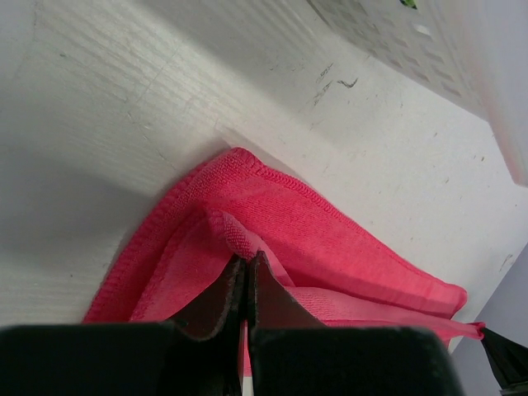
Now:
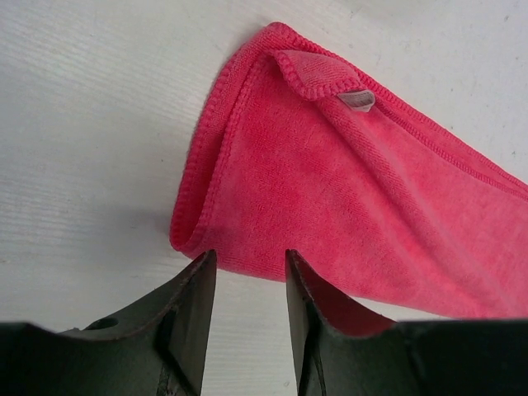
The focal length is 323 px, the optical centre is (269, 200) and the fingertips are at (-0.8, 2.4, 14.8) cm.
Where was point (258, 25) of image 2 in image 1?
[222, 141]
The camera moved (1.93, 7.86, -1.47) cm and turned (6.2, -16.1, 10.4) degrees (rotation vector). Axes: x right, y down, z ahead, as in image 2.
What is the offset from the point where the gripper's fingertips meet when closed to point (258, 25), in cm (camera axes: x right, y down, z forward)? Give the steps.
Same point in image 1: (222, 141)
Lens distortion: small
Without the rotation = (222, 141) rotated by (-6.2, 16.1, -10.4) degrees = (306, 178)
Shift in y = 178 − 25 = 153 px
Pixels from centre = 178 − 200 = -22 px
Depth = (focal length × move down − pixels from centre × move ahead) ÷ shift = (323 × 7.86 − (-22) × (-1.47)) ÷ 153 = (2538.78 − 32.34) ÷ 153 = 2506.44 ÷ 153 = 16.4 cm
Right of the camera = (x − centre x) × depth ÷ focal length = (258 − 269) × 16.4 ÷ 323 = -0.6 cm
Down from the camera = (y − centre y) × depth ÷ focal length = (25 − 200) × 16.4 ÷ 323 = -8.9 cm
Offset = (right, down, depth) − fingertips = (-0.6, -8.9, 16.4) − (-0.8, 2.4, 14.8) = (0.2, -11.3, 1.6) cm
Is that point where the fingertips would close? no
